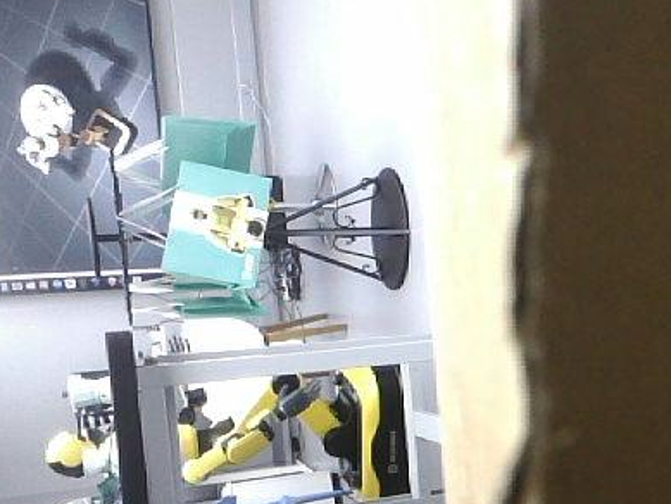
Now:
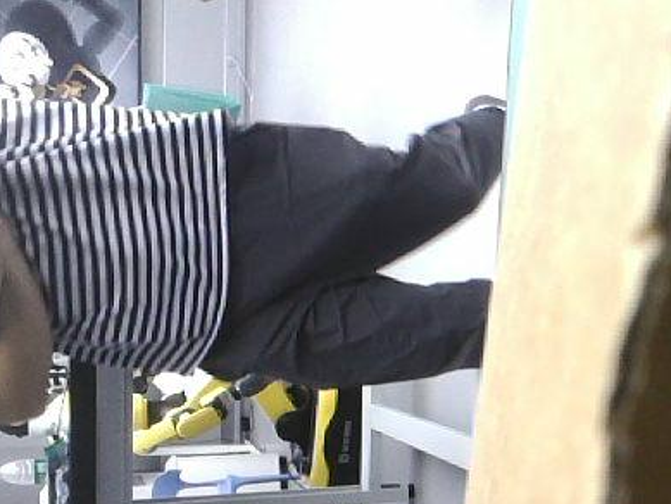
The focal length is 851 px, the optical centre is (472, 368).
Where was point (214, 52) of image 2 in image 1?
[228, 82]
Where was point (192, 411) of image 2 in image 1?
[240, 436]
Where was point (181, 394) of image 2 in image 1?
[229, 420]
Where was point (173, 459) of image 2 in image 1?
[228, 486]
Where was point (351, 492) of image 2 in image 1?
[402, 501]
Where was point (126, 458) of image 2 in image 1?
[176, 485]
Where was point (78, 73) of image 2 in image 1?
[99, 117]
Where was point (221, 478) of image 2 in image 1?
[276, 500]
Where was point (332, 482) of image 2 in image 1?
[383, 493]
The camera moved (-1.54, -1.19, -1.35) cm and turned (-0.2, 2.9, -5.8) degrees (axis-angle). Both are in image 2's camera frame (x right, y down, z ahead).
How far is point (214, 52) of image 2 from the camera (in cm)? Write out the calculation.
Same point in image 1: (228, 82)
Lens distortion: small
With the camera's turn undone = (228, 82) rotated by (0.2, -2.9, 5.8) degrees = (211, 49)
Parallax in x = 211 - 214 = -3 px, too small to triangulate
Depth ≈ 456.7 cm
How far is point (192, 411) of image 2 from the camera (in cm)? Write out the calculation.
Same point in image 1: (240, 436)
Lens distortion: small
With the camera's turn undone = (240, 436) rotated by (0.2, -2.9, 5.8) degrees = (188, 408)
Parallax in x = 188 - 192 = -4 px, too small to triangulate
Depth ≈ 324.4 cm
